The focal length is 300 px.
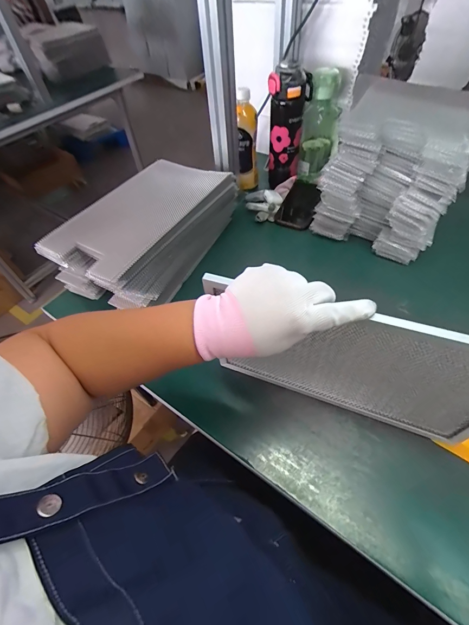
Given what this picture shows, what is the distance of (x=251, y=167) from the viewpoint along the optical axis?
0.760m

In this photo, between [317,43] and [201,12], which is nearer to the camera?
[201,12]

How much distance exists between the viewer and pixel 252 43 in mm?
690

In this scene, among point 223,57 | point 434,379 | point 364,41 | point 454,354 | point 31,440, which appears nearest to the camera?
point 31,440

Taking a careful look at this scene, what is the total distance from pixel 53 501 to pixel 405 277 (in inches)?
24.65

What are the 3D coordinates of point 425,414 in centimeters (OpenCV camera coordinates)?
(24.1, 12.9, 38.2)

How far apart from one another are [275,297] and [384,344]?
0.433 feet

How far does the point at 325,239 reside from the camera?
67.3cm

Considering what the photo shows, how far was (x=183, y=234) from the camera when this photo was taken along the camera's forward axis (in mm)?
541

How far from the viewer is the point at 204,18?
0.511m

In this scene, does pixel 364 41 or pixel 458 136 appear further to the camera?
pixel 364 41

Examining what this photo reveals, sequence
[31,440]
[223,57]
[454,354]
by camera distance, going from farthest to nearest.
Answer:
[223,57], [454,354], [31,440]

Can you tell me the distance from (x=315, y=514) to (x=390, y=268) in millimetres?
459

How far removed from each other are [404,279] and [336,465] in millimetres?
383

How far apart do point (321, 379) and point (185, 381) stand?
0.210m

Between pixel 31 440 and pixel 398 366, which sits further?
pixel 398 366

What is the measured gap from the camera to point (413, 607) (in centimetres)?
40.1

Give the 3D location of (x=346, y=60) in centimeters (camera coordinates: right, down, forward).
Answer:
(24.6, -55.0, 66.4)

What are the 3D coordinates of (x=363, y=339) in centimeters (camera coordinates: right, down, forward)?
(13.5, 2.8, 31.8)

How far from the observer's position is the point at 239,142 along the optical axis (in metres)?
0.699

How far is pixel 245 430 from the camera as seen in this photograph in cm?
44.4

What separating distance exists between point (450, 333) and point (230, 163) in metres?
0.585

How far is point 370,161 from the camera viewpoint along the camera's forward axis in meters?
0.520
